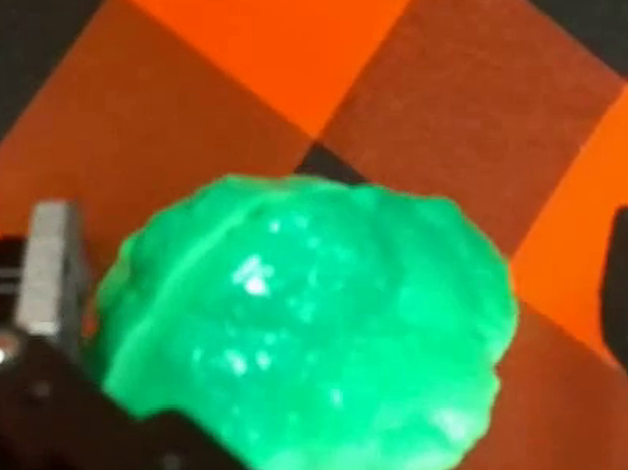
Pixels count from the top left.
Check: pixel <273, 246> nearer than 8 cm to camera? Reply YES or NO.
NO.
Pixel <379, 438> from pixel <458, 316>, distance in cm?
About 2.0 cm.
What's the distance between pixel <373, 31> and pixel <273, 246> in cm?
About 5.4 cm.
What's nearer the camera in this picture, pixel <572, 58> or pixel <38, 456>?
Pixel <38, 456>.
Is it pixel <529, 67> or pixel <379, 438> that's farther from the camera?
Pixel <529, 67>.
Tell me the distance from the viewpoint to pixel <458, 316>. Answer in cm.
About 15.7 cm.
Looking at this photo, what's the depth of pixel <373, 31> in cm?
About 18.7 cm.
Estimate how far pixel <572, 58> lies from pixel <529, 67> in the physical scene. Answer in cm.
About 0.8 cm.
